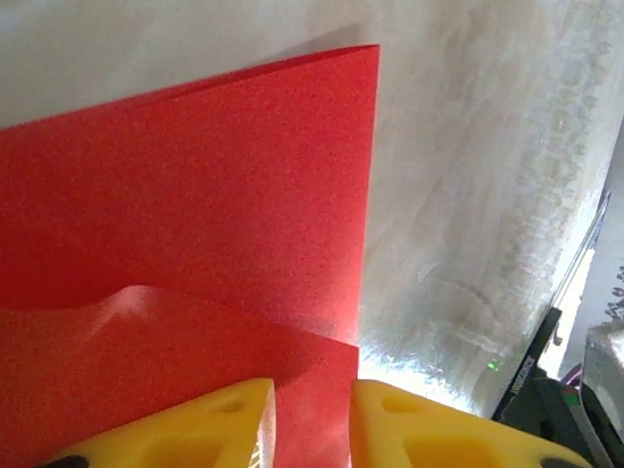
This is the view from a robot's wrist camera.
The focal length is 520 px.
depth of the spot at pixel <98, 395>
I need it in mm. 66
When you look at this photo, can you tell me which of the two, the spot at pixel <579, 431> or the spot at pixel <582, 239>, is positioned farther away from the camera that took it? spot at pixel <582, 239>
depth of the spot at pixel <387, 462>
I need it in mm. 64
